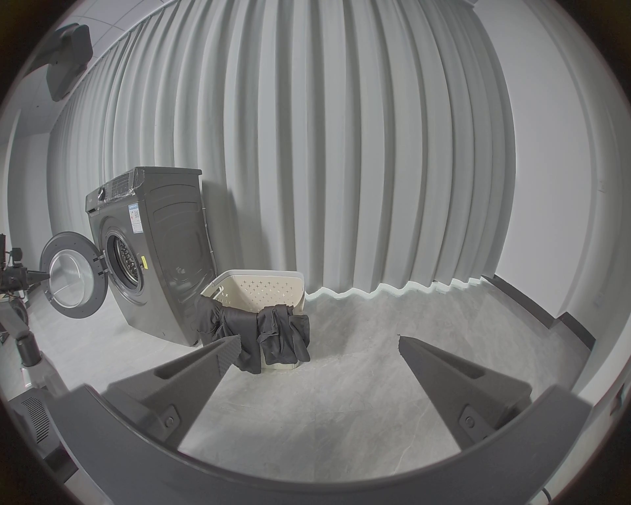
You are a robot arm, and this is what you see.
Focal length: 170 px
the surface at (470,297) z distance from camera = 1005 mm
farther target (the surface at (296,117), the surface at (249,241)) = the surface at (249,241)
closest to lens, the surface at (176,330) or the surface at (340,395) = the surface at (340,395)
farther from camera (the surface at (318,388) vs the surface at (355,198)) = the surface at (355,198)
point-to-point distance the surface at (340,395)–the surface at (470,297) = 1202 mm
